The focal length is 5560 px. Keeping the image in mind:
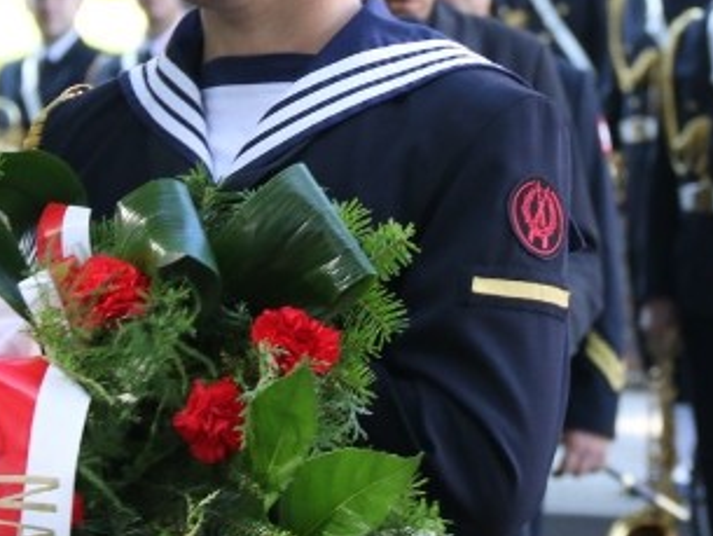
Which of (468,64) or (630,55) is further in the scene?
(630,55)

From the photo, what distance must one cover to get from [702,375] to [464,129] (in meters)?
10.8

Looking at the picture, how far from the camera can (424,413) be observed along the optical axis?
5686 mm

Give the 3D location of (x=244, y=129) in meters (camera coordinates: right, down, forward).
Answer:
(-0.12, -0.15, 6.09)

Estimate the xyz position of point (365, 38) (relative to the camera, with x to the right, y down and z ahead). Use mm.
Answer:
(10, -254, 6176)

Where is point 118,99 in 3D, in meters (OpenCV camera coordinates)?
(-0.27, -0.19, 6.40)

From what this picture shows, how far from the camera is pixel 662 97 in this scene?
17318mm

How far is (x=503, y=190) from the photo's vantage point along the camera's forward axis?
5.90 metres

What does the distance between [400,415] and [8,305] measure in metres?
0.44

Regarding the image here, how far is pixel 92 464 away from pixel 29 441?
104 mm

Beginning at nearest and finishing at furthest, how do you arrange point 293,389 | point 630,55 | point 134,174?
1. point 293,389
2. point 134,174
3. point 630,55

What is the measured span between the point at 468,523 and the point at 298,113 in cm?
52

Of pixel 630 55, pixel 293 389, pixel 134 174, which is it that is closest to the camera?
pixel 293 389

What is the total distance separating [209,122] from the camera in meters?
6.15

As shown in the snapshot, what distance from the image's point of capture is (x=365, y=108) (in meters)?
6.02

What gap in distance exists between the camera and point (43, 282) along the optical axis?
5.52 metres

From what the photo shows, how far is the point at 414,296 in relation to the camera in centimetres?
581

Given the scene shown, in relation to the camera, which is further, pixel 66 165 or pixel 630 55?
pixel 630 55

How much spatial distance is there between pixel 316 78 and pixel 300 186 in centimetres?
63

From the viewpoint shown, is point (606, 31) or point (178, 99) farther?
point (606, 31)

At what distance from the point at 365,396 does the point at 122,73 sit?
3.71 ft

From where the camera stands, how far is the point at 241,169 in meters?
5.98

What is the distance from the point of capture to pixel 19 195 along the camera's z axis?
579 centimetres
